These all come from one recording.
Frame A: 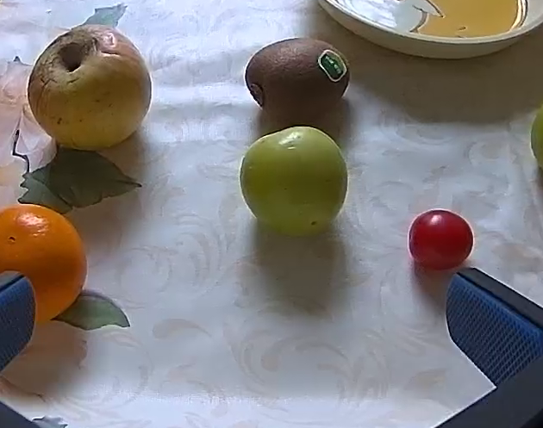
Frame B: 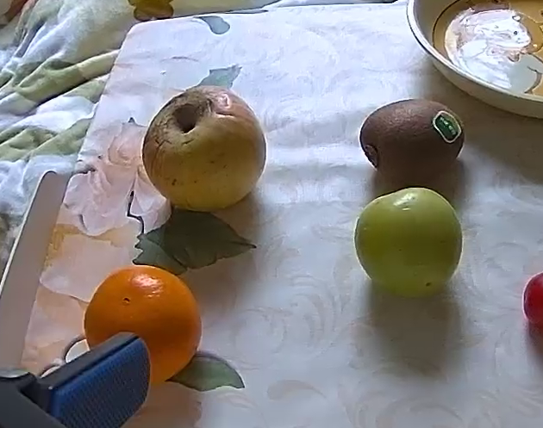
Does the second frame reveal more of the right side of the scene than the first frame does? No.
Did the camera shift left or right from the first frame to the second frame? Left.
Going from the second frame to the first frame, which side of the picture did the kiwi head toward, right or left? Left.
